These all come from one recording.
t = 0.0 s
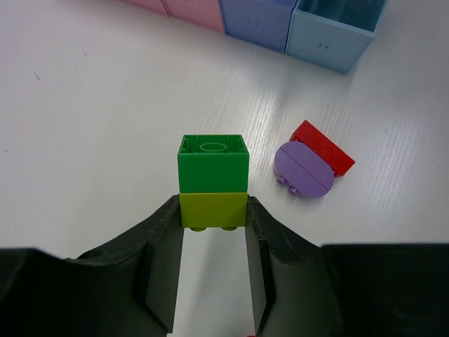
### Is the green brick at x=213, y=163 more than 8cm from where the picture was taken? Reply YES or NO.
YES

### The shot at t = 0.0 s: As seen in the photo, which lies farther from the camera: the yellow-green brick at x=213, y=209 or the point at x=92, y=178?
The point at x=92, y=178 is further away.

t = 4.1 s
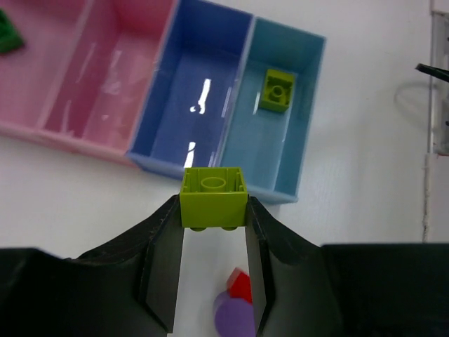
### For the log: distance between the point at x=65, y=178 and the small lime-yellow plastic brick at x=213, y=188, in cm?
Around 21.8cm, point to point.

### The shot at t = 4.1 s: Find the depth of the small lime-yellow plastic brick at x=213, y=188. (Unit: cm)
Roughly 13.7cm from the viewpoint.

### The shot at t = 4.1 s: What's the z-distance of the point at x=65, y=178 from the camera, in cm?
Depth: 28.3cm.

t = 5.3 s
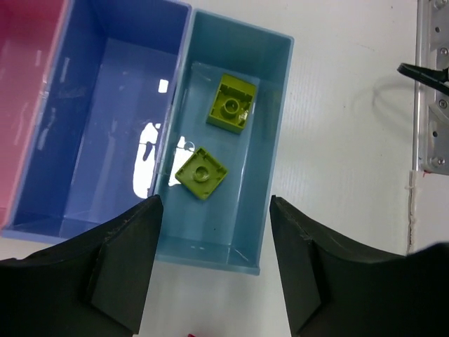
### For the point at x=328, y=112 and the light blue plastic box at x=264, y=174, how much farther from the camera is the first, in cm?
Approximately 8.0cm.

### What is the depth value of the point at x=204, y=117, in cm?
It's roughly 24.6cm from the lens.

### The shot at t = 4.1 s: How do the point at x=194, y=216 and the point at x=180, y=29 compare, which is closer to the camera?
The point at x=194, y=216.

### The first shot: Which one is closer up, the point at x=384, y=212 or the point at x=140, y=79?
The point at x=384, y=212 is the nearer one.

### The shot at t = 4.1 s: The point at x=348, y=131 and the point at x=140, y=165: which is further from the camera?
The point at x=348, y=131 is the farther one.

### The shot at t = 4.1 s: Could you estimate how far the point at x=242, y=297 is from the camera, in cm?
The point at x=242, y=297 sits about 25.4cm away.

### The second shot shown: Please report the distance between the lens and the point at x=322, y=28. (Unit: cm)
Looks like 35.2cm.

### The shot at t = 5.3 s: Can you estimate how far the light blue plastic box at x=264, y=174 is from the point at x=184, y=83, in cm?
Approximately 9.9cm.

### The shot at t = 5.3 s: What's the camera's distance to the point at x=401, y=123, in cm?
It's 29.1cm away.

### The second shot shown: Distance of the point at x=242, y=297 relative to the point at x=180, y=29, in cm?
Looks like 27.3cm.

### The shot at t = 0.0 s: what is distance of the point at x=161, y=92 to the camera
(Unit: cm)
Looks like 32.2cm.

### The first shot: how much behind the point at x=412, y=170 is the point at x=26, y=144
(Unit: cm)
The point at x=26, y=144 is 5.1cm farther back.

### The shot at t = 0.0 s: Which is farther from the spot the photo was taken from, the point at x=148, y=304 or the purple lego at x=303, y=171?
My answer is the purple lego at x=303, y=171.

